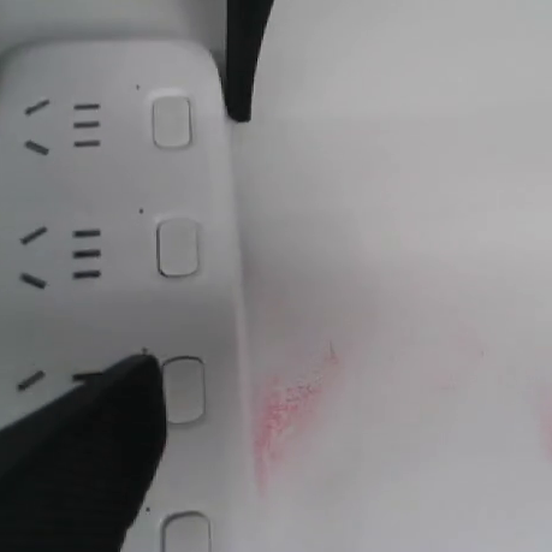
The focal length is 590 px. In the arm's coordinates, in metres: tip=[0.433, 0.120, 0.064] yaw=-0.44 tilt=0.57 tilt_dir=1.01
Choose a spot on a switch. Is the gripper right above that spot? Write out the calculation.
Switch: pixel (184, 373)
Spot straight below the gripper: (341, 413)
Error right in the image ≈ -0.046 m
Error up in the image ≈ 0.011 m
Image right, in the arm's axes = (cos(yaw), sin(yaw)) = (cos(-0.44), sin(-0.44)) = (0.905, -0.426)
Image up, in the arm's axes = (-sin(yaw), cos(yaw)) = (0.426, 0.905)
Move = error right × image right + error up × image up = -0.046 × (0.905, -0.426) + 0.011 × (0.426, 0.905) = (-0.037, 0.030) m
Target = tip + move = (0.433, 0.120) + (-0.037, 0.030) = (0.396, 0.150) m
Distance to move = √((-0.037)² + 0.030²) = 0.048 m
Lined up (within 0.02 m)? 0.048 ≥ 0.02, so no
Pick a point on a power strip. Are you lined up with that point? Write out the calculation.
Power strip: pixel (110, 239)
Spot straight below the gripper: (341, 413)
Error right in the image ≈ -0.071 m
Error up in the image ≈ 0.050 m
Image right, in the arm's axes = (cos(yaw), sin(yaw)) = (cos(-0.44), sin(-0.44)) = (0.905, -0.426)
Image up, in the arm's axes = (-sin(yaw), cos(yaw)) = (0.426, 0.905)
Move = error right × image right + error up × image up = -0.071 × (0.905, -0.426) + 0.050 × (0.426, 0.905) = (-0.043, 0.075) m
Target = tip + move = (0.433, 0.120) + (-0.043, 0.075) = (0.390, 0.195) m
Distance to move = √((-0.043)² + 0.075²) = 0.086 m
Lined up (within 0.02 m)? 0.086 ≥ 0.02, so no
